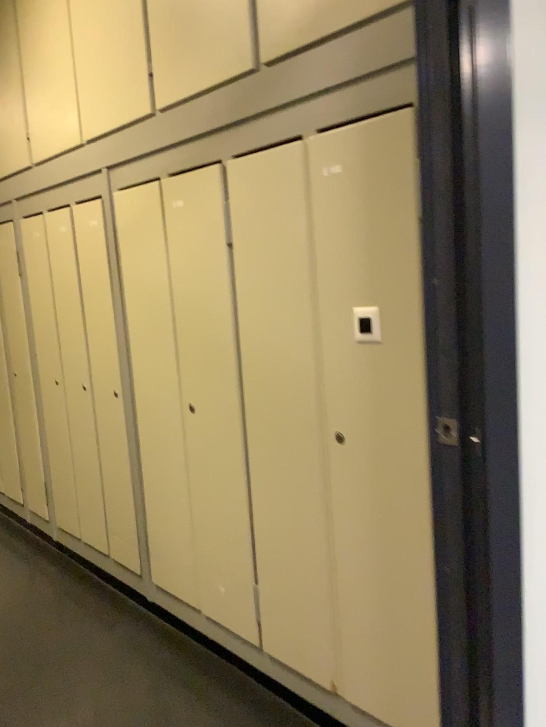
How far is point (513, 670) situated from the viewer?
1352 mm

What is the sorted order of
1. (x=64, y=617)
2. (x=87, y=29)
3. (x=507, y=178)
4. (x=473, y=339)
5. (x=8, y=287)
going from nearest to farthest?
1. (x=507, y=178)
2. (x=473, y=339)
3. (x=87, y=29)
4. (x=64, y=617)
5. (x=8, y=287)

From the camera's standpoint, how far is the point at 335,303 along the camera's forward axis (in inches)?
72.5

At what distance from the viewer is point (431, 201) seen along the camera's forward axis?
1.37m

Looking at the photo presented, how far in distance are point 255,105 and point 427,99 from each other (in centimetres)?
76

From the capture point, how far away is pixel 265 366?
211 centimetres

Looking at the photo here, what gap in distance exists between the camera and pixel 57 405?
11.4 ft

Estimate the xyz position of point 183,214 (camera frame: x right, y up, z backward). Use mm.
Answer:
(-302, 501, -2353)

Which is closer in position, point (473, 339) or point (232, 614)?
point (473, 339)

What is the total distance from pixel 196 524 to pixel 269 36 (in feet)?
5.39

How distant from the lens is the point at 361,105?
1.69m

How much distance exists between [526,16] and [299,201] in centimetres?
72

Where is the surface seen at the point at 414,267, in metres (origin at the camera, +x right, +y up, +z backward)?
(0.33, 0.22, -1.62)

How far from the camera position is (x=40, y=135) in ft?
10.5

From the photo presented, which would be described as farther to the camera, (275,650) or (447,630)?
(275,650)

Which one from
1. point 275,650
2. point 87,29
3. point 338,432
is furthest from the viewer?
point 87,29

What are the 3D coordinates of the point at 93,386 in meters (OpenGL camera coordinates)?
(-0.79, -0.10, -3.10)

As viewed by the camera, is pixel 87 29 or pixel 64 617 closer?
pixel 87 29

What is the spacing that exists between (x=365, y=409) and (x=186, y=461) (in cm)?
96

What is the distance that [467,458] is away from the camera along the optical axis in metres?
1.39

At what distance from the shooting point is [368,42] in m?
1.64

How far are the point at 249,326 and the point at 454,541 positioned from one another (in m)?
0.96

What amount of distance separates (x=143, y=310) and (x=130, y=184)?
47 centimetres
